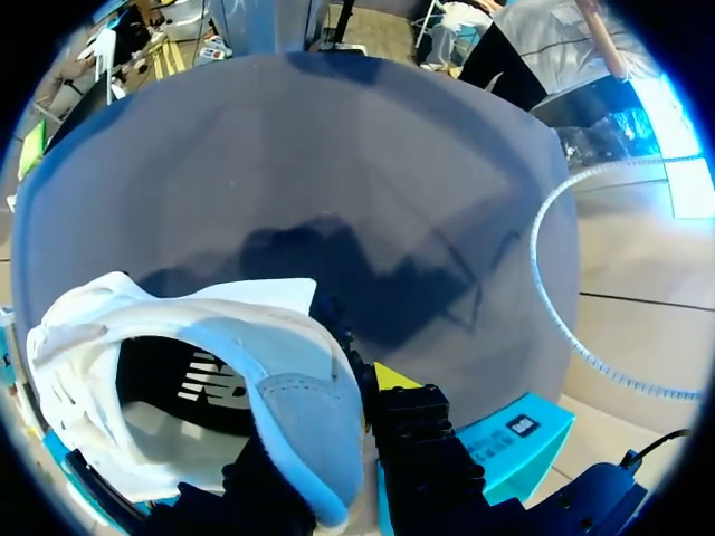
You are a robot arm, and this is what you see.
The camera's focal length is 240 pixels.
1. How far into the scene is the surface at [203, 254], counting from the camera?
8.9in
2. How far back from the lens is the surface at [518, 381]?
13.9in
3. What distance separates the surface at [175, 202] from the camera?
8.4in
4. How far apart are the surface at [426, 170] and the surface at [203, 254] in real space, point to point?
11.7in
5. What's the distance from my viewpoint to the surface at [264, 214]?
9.5in
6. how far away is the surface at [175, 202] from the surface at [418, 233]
12.0in
